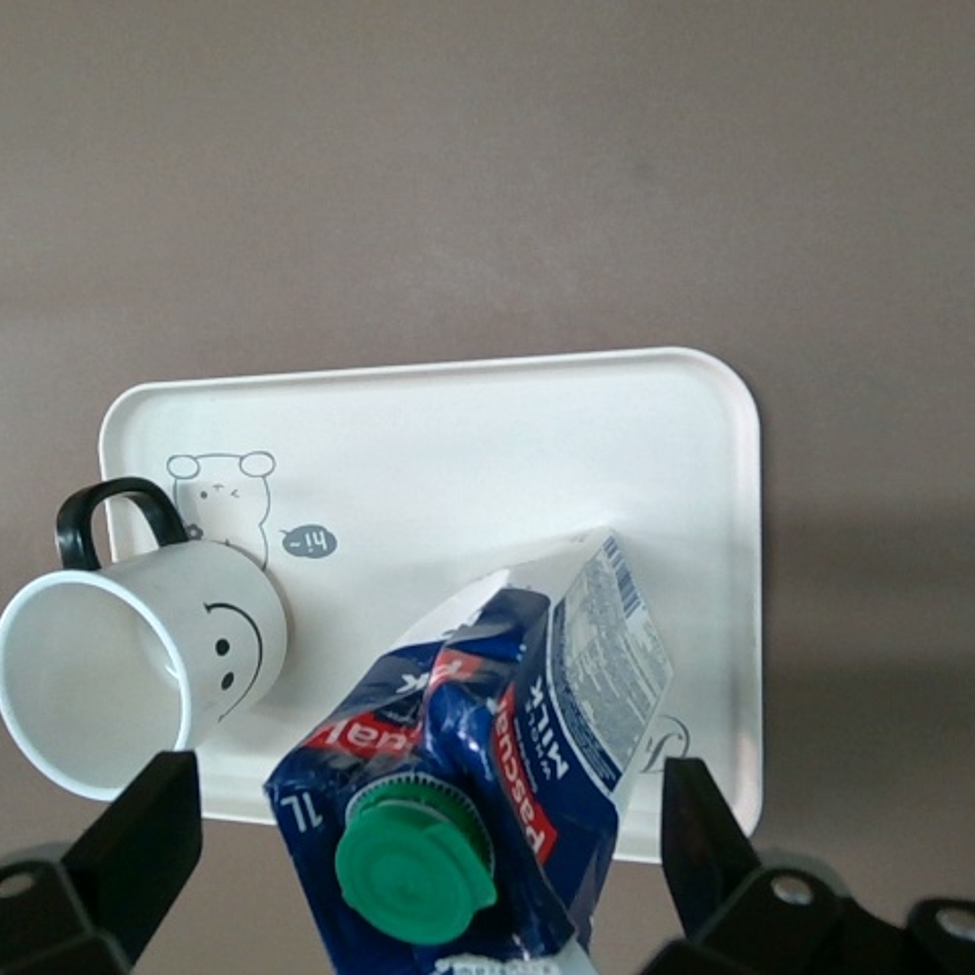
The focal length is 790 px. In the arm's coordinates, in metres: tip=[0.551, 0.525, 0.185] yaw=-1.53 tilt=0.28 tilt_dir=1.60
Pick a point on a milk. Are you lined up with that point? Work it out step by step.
Milk: at (496, 772)
Where the gripper would land: (439, 776)
Offset right in the image: about 0.013 m
Offset up in the image: about 0.004 m
Image right, in the arm's axes = (cos(yaw), sin(yaw)) = (cos(-1.53), sin(-1.53)) = (0.041, -0.999)
Image up, in the arm's axes = (-sin(yaw), cos(yaw)) = (0.999, 0.041)
Move = offset right * image right + offset up * image up = 0.013 * (0.041, -0.999) + 0.004 * (0.999, 0.041) = (0.005, -0.013) m
Target = tip + move = (0.551, 0.525) + (0.005, -0.013) = (0.556, 0.512) m
Distance to move = sqrt(0.005^2 + (-0.013)^2) = 0.014 m
Lined up (within 0.02 m)? 0.014 < 0.02, so yes
